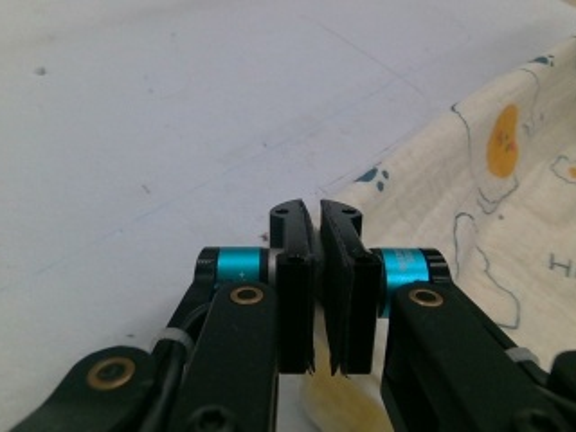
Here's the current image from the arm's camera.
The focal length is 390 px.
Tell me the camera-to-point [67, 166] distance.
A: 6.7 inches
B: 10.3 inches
A
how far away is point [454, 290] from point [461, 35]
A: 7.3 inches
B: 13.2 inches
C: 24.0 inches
B
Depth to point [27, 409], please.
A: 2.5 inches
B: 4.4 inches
B
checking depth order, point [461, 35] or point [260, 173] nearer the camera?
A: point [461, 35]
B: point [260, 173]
B
